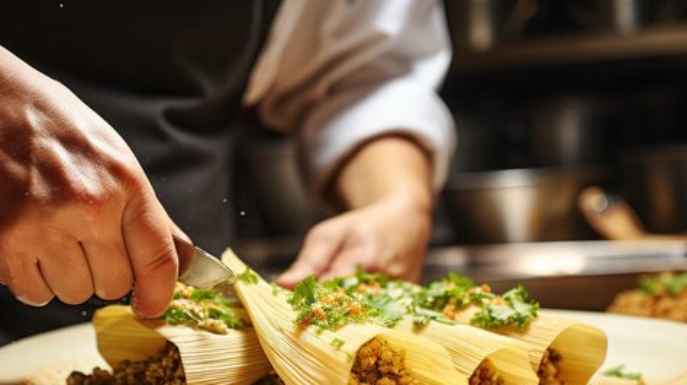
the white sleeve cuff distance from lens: 121 centimetres
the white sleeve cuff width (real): 12 centimetres
